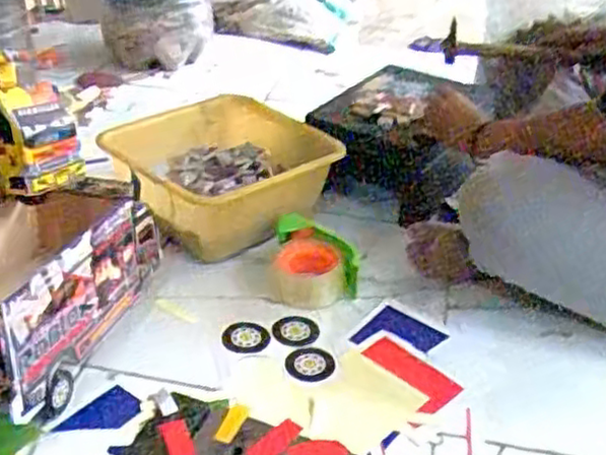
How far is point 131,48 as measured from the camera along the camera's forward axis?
1.550 metres

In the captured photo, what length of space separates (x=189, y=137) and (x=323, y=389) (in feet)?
1.560

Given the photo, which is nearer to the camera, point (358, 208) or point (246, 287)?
point (246, 287)

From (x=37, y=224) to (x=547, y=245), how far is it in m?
0.588

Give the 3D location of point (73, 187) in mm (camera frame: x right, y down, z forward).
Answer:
(-255, -45, 826)

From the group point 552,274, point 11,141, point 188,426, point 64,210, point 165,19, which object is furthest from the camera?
point 165,19

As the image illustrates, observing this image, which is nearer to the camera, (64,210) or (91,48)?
(64,210)

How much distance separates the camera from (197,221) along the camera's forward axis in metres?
1.001

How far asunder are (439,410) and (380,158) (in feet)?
1.346

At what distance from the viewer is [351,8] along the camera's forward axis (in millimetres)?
1743

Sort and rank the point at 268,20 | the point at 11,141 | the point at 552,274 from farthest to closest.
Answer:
the point at 268,20
the point at 552,274
the point at 11,141

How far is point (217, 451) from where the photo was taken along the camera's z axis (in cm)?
49.4

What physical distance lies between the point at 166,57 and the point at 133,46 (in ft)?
0.248

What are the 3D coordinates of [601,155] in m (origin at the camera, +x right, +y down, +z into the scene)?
(0.340, -0.082, 0.836)

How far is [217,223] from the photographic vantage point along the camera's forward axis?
100.8cm

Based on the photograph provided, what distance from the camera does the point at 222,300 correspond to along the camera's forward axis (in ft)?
3.100

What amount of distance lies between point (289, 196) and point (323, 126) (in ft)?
0.526

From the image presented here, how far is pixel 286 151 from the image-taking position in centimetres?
110.7

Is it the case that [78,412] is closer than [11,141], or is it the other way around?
[11,141]

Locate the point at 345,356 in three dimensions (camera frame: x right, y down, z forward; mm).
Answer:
(49, 149, 849)

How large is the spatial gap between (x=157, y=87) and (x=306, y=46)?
33.4 cm

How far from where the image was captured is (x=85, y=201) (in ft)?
2.734

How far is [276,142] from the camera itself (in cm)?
111.3
